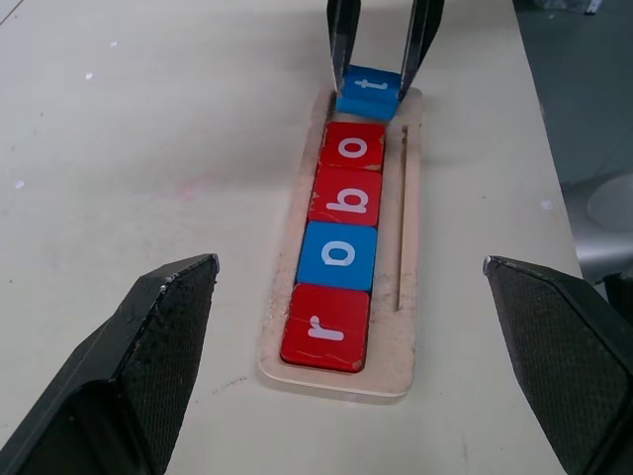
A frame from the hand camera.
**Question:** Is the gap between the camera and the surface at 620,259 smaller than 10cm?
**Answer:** no

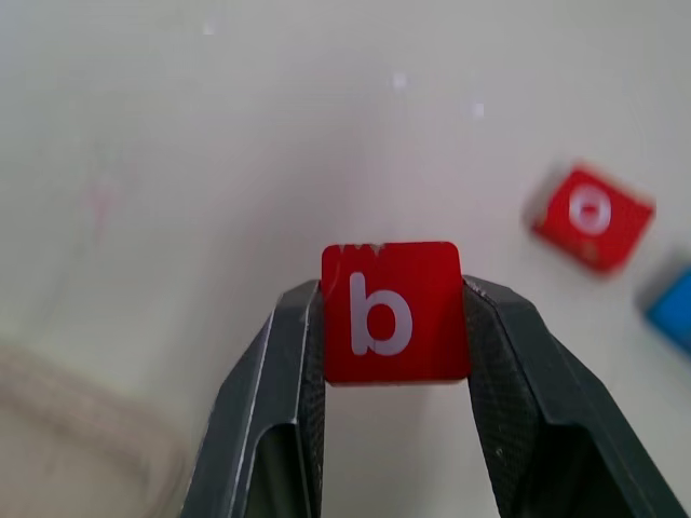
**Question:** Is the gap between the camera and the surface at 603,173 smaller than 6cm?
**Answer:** no

